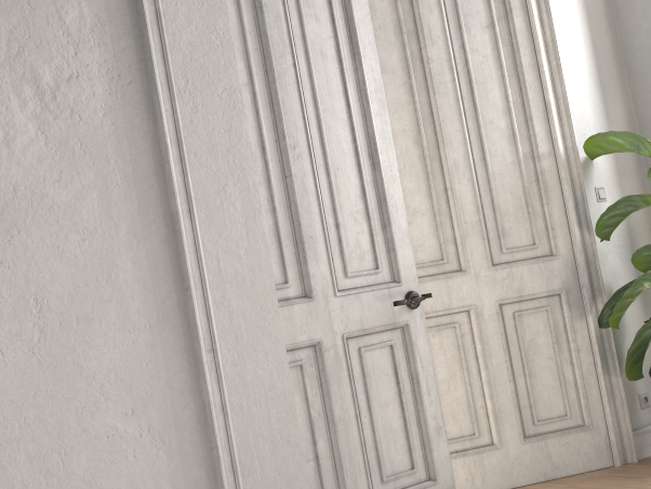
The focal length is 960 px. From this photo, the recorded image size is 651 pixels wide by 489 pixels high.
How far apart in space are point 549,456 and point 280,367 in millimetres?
1756

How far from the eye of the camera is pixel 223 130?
3.68 meters

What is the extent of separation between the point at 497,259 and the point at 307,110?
1378mm

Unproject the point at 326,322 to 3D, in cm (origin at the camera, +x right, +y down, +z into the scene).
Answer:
(0, 32, 388)

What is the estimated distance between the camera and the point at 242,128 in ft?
12.3

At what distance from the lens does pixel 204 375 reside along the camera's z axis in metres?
3.42

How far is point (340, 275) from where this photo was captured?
3994 mm

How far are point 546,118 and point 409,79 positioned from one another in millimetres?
736

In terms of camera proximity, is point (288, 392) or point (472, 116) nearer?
point (288, 392)

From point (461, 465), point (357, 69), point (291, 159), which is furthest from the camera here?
point (461, 465)

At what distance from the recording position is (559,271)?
489 centimetres

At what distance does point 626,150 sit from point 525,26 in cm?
80

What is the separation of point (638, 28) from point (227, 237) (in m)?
2.89

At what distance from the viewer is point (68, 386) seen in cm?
314

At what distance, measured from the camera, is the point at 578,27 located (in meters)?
5.21

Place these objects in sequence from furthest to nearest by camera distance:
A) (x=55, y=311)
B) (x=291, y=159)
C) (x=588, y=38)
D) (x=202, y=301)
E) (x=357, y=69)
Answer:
1. (x=588, y=38)
2. (x=357, y=69)
3. (x=291, y=159)
4. (x=202, y=301)
5. (x=55, y=311)

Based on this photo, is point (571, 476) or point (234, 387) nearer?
point (234, 387)

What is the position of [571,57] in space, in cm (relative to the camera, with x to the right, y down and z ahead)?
(127, -97, 513)

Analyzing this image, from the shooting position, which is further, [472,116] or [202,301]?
[472,116]

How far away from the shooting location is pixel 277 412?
364 centimetres

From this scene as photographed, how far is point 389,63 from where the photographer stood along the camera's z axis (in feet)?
15.7

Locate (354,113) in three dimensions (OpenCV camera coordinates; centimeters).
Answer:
(12, -57, 418)

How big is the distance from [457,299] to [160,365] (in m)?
1.84
